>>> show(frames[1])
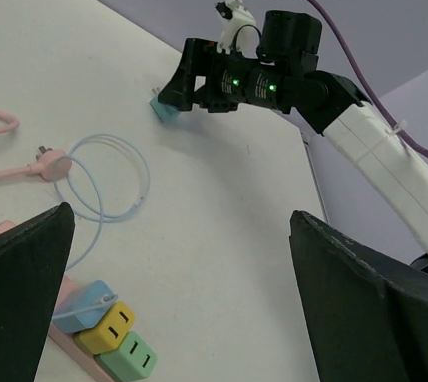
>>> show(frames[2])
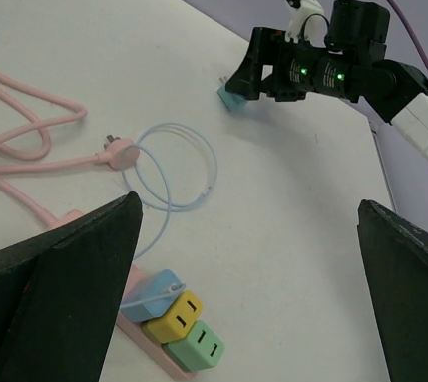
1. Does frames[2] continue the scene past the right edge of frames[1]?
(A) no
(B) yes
(A)
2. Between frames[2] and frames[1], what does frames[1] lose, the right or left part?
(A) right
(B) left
(B)
